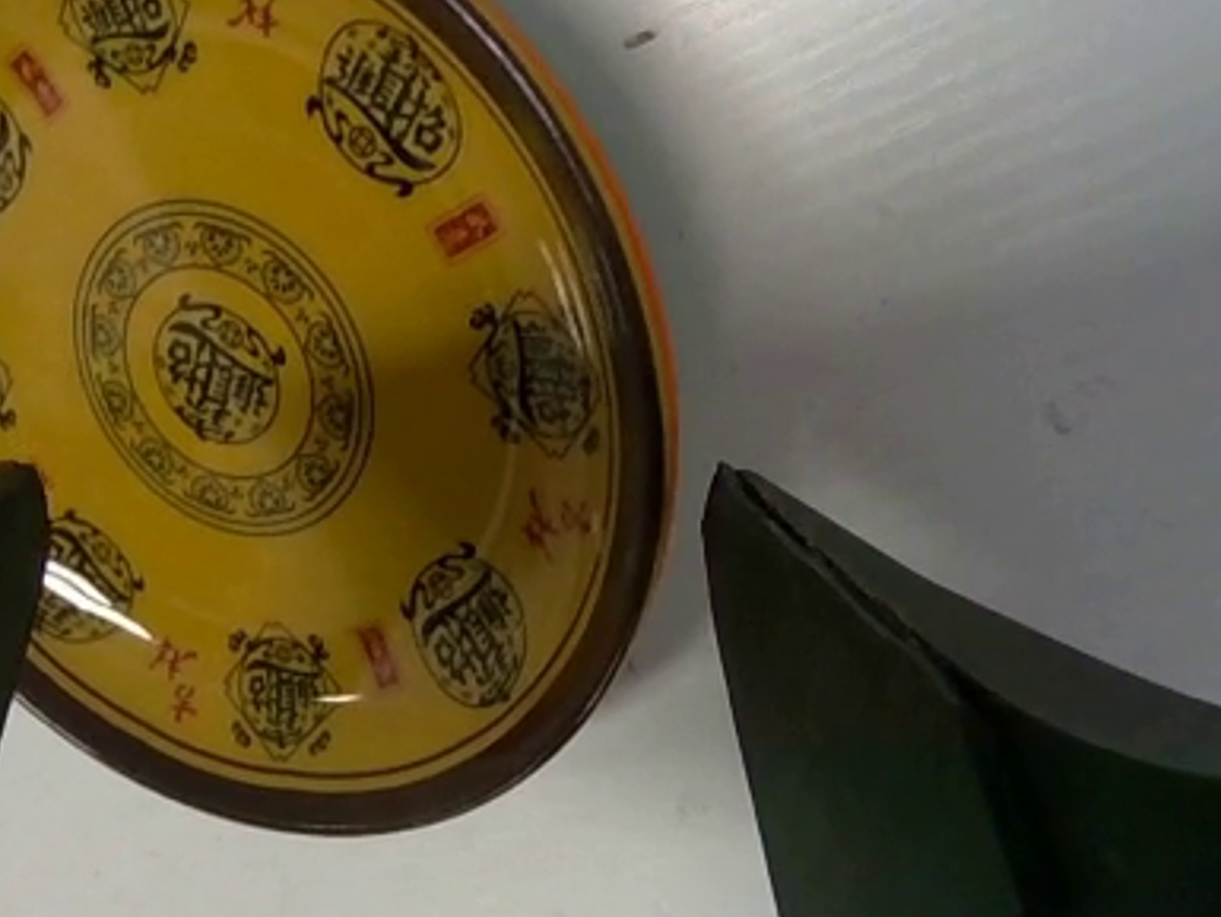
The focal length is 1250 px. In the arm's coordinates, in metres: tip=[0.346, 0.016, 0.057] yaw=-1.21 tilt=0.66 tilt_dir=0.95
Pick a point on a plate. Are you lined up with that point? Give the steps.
Plate: pixel (195, 207)
Spot straight below the gripper: (460, 418)
Error right in the picture ≈ -0.043 m
Error up in the picture ≈ 0.025 m
Picture right, in the arm's axes = (cos(yaw), sin(yaw)) = (cos(-1.21), sin(-1.21)) = (0.353, -0.936)
Picture up, in the arm's axes = (-sin(yaw), cos(yaw)) = (0.936, 0.353)
Move = error right × picture right + error up × picture up = -0.043 × (0.353, -0.936) + 0.025 × (0.936, 0.353) = (0.008, 0.049) m
Goal = tip + move = (0.346, 0.016) + (0.008, 0.049) = (0.354, 0.065) m
Distance to move = √(0.008² + 0.049²) = 0.050 m
Lined up (within 0.02 m)? 0.050 ≥ 0.02, so no
